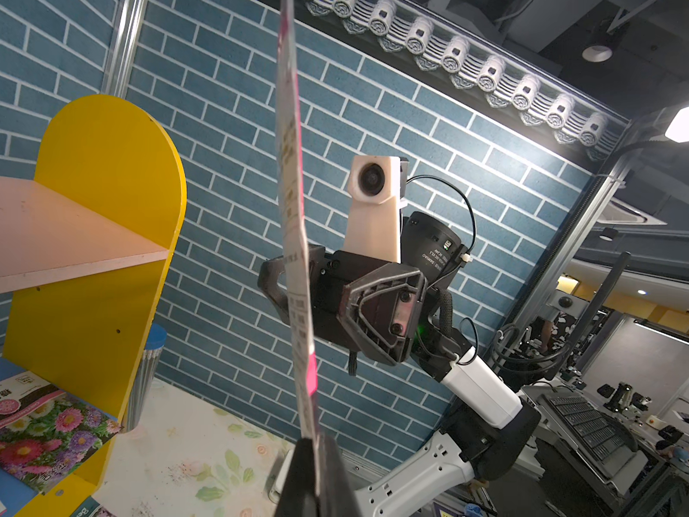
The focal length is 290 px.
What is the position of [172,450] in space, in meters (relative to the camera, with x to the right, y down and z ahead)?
(-0.351, 0.363, 0.532)

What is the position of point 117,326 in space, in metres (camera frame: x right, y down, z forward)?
(-0.320, 0.090, 0.370)

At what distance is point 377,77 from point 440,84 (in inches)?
5.13

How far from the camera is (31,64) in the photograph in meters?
0.46

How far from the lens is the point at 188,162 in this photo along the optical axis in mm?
650

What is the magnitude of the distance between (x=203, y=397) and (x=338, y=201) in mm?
607

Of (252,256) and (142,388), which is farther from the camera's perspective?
(252,256)

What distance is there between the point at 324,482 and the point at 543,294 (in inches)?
30.33

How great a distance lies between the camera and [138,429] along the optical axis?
0.53 m

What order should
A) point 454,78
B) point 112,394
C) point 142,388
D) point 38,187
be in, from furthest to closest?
point 454,78, point 142,388, point 112,394, point 38,187

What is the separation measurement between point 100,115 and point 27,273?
24.1cm

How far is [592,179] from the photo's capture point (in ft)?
2.25

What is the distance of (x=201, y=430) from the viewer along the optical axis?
605 millimetres

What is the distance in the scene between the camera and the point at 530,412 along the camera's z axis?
447 millimetres

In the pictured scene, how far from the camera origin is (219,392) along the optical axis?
739mm

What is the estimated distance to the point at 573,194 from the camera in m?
0.69

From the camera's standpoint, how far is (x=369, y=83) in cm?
63.8

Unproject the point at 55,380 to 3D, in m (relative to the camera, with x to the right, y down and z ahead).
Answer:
(-0.436, 0.171, 0.382)

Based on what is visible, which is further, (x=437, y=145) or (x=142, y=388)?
(x=437, y=145)

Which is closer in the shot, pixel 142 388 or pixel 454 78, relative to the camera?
pixel 142 388

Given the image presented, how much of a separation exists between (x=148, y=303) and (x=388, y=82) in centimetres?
59.9

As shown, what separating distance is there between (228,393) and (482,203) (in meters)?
0.77

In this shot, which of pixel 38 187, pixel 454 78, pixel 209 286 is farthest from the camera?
pixel 209 286
